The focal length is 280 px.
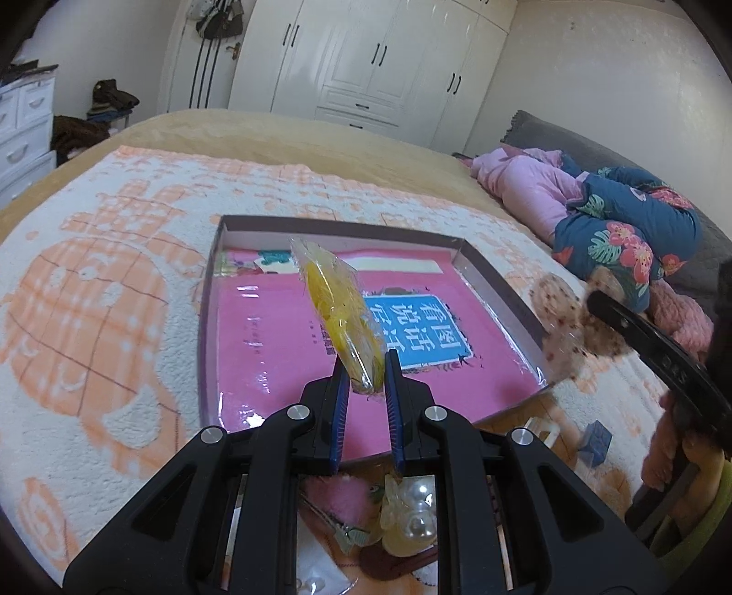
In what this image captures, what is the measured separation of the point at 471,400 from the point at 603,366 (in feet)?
0.935

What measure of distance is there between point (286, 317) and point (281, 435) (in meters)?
0.157

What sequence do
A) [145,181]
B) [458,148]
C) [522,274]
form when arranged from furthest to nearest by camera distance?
[458,148]
[522,274]
[145,181]

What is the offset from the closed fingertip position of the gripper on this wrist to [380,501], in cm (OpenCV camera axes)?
(0.7, 6.3, -2.6)

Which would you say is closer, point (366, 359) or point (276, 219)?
point (366, 359)

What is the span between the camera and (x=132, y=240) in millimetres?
214

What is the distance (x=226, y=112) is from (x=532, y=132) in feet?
6.486

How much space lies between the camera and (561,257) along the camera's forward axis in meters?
0.620

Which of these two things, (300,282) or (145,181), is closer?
(300,282)

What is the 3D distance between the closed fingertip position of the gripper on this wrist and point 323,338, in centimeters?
8.6

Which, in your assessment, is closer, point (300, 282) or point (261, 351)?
point (261, 351)

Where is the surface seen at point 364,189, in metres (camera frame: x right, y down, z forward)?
(-0.003, -0.186, 0.493)

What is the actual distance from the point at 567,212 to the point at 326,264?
86.5 centimetres

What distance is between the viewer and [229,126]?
756mm

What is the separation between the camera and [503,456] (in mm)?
60

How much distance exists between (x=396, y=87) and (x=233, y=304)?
8.780ft

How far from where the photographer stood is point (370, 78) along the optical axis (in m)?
1.985

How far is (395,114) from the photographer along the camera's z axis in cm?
225.9

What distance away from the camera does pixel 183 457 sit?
51mm

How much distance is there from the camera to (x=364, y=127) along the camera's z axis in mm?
2296

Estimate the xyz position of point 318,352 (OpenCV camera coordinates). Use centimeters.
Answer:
(-3.4, 4.4, 20.0)

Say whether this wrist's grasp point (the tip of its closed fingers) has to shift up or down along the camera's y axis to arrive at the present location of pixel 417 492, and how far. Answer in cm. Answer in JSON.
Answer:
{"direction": "down", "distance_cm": 6.0}

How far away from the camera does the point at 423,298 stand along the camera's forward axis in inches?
11.37

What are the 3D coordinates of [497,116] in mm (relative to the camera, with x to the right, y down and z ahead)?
(1258, -1665, 2096)

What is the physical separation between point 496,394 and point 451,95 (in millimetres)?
2908

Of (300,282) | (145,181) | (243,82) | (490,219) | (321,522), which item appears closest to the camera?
(321,522)

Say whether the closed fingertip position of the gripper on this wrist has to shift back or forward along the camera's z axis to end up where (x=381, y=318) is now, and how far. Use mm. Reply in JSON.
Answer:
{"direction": "forward", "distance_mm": 113}
